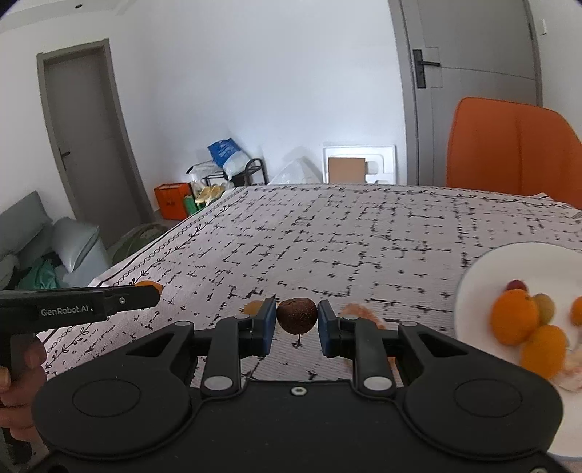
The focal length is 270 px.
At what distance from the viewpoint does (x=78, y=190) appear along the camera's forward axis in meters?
1.78

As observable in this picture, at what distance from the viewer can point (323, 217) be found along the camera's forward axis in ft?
1.23

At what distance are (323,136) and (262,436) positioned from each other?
1.76m

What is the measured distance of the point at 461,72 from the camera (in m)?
1.08

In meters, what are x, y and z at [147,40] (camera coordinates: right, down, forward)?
(-1.360, -1.792, 1.644)

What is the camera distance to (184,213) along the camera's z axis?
7.589 feet

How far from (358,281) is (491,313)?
0.12m

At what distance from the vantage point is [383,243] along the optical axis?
0.29 metres

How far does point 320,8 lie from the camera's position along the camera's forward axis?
1.18m

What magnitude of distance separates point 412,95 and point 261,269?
1468 mm

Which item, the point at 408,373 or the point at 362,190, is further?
the point at 362,190

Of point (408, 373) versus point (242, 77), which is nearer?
point (408, 373)

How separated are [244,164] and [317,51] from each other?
3.032 feet

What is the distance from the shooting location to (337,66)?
136.7 cm

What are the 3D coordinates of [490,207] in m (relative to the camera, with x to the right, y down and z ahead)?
(0.280, -0.049, 0.325)

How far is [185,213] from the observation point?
230.8 centimetres

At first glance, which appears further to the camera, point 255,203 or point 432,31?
point 432,31

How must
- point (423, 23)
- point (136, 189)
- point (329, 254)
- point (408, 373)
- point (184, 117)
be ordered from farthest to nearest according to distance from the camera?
point (136, 189), point (184, 117), point (423, 23), point (329, 254), point (408, 373)

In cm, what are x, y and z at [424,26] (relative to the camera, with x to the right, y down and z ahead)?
(68.6, -117.2, 101.3)

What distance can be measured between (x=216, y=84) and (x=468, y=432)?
2.16 metres

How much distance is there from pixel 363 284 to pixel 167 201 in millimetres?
2499

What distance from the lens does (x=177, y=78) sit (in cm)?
177.8

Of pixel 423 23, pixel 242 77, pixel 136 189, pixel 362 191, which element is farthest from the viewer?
pixel 136 189
